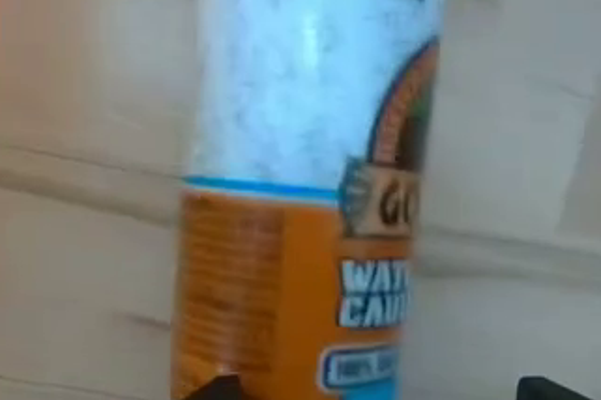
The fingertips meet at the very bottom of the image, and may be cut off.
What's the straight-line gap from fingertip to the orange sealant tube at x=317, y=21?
64 millimeters, roughly.
